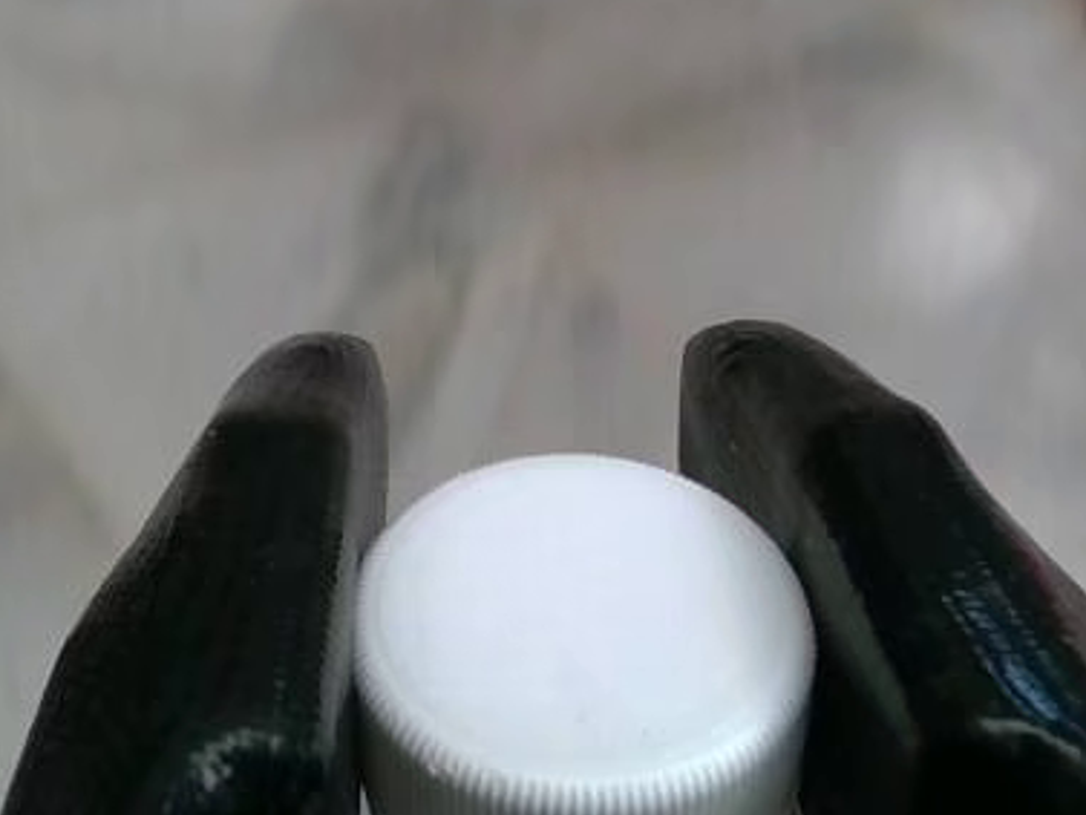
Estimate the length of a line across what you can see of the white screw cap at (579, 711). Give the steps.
Actual span ≈ 2.5 cm
Edge pixels: (362, 694), (804, 730)
Span in the image = √((804 − 362)² + (730 − 694)²) = 443 px
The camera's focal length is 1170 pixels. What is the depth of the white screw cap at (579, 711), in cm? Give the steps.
Depth = focal length × actual span ÷ span in the image = 1170 × 2.5 ÷ 443 = 6.6 cm
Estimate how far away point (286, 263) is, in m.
0.76
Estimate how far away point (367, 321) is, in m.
0.74
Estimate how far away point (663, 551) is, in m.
0.07
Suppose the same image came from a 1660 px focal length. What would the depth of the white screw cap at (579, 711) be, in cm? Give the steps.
Depth = focal length × actual span ÷ span in the image = 1660 × 2.5 ÷ 443 = 9.4 cm
